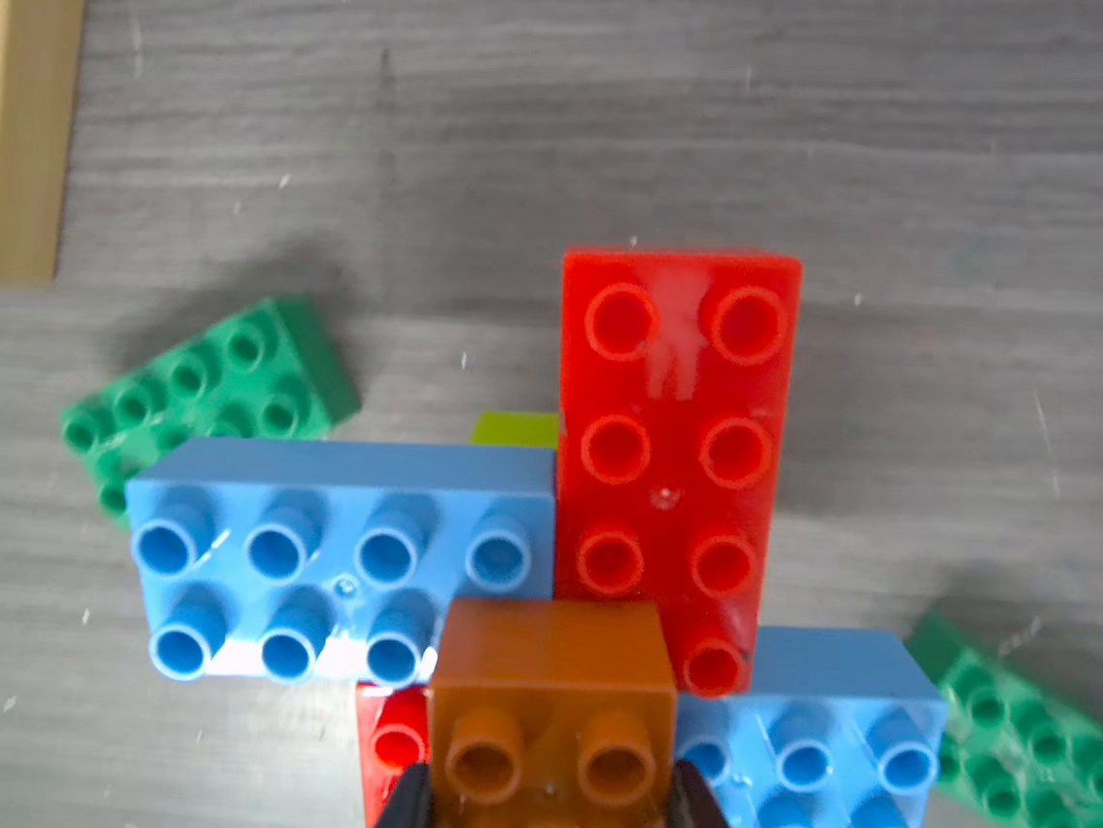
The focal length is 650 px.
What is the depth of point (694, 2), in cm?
14.5
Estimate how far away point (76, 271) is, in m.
0.175
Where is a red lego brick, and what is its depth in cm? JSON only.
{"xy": [678, 323], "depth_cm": 8.4}
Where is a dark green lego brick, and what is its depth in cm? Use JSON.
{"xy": [1048, 773], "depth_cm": 15.1}
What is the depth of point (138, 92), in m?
0.162
